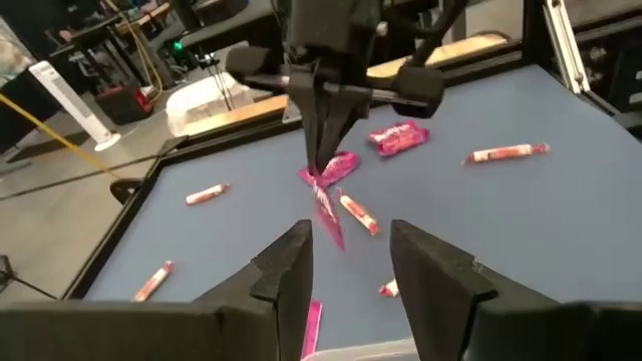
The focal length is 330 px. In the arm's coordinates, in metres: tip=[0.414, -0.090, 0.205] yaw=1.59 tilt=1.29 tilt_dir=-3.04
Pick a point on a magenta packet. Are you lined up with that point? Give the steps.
Magenta packet: at (393, 139)
Going straight down, the gripper lands: below the image
Error right in the image ≈ 0.043 m
Error up in the image ≈ 0.351 m
Image right, in the arm's axes = (cos(yaw), sin(yaw)) = (cos(1.59), sin(1.59)) = (-0.019, 1.000)
Image up, in the arm's axes = (-sin(yaw), cos(yaw)) = (-1.000, -0.019)
Move = error right × image right + error up × image up = 0.043 × (-0.019, 1.000) + 0.351 × (-1.000, -0.019) = (-0.352, 0.036) m
New position = tip + move = (0.414, -0.090) + (-0.352, 0.036) = (0.062, -0.054) m
Length of the move = √((-0.352)² + 0.036²) = 0.354 m
Lined up (within 0.02 m)? 0.354 ≥ 0.02, so no
